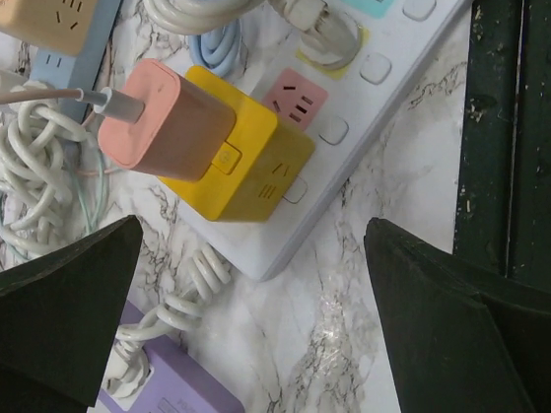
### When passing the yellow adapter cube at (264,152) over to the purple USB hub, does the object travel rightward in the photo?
no

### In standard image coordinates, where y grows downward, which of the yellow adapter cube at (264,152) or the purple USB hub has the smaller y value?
the yellow adapter cube

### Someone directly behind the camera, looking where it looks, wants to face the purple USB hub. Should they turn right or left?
left

